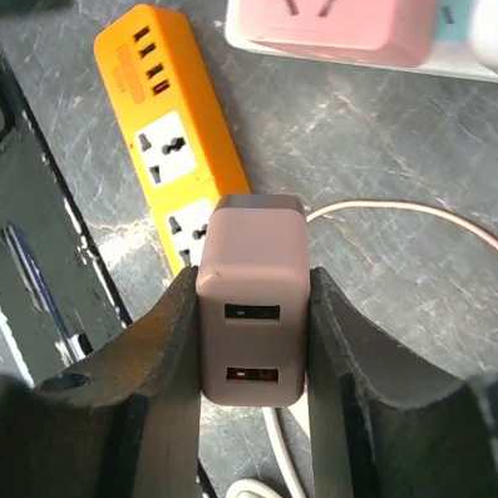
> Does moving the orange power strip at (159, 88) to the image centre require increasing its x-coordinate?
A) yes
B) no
A) yes
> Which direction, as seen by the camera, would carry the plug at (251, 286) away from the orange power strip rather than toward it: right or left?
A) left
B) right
B) right
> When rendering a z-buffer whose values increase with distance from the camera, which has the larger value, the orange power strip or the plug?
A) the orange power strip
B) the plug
A) the orange power strip
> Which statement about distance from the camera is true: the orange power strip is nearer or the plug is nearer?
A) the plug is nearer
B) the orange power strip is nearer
A) the plug is nearer
